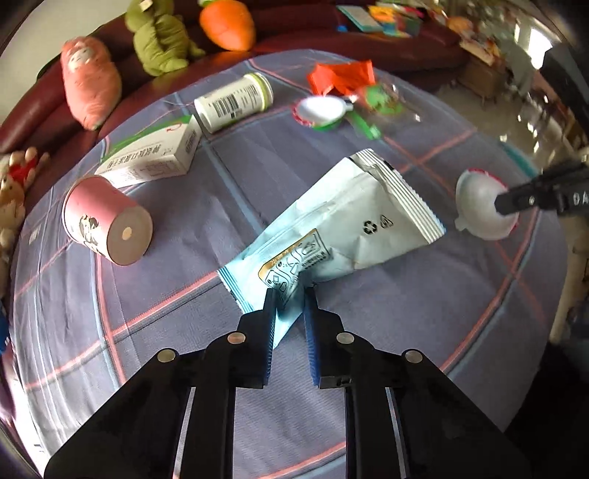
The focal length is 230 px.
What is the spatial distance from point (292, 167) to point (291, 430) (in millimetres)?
209

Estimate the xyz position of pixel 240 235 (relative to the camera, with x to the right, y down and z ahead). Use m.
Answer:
(-0.037, -0.004, 0.174)

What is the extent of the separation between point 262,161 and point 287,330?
0.16 meters

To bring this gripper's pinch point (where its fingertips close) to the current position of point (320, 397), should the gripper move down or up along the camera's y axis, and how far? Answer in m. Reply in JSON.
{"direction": "down", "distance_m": 0.061}

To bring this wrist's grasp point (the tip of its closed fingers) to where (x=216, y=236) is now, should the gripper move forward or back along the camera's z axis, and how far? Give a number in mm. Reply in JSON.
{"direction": "forward", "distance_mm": 45}

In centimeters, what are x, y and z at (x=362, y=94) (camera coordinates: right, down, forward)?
(8.3, -16.4, 20.8)

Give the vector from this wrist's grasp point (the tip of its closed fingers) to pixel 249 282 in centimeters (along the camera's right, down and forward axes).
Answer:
(-2.4, -0.8, 1.2)

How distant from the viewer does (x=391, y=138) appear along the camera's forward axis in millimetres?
217

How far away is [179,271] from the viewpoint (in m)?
0.16

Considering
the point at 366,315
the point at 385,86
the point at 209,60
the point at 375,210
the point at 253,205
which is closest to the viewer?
the point at 375,210

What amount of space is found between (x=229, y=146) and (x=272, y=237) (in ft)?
0.48

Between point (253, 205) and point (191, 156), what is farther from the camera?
point (191, 156)

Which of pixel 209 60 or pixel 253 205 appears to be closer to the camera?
pixel 253 205

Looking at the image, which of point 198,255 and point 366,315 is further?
point 198,255

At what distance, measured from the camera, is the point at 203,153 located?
230mm

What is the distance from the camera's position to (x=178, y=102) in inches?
12.54

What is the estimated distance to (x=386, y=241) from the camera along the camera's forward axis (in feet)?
0.36

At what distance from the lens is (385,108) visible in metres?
0.20

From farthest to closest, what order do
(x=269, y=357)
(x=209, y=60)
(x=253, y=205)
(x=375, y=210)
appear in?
(x=209, y=60)
(x=253, y=205)
(x=375, y=210)
(x=269, y=357)

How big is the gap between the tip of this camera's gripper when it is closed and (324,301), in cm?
2.8

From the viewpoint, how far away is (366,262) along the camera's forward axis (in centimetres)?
11.5

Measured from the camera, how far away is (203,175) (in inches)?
8.35

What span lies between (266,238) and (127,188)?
0.676ft

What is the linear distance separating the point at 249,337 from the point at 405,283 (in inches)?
4.55

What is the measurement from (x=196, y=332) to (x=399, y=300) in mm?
141

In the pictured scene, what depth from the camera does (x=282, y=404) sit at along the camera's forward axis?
0.11 m

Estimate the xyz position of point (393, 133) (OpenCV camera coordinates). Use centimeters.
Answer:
(12.2, -12.2, 22.1)
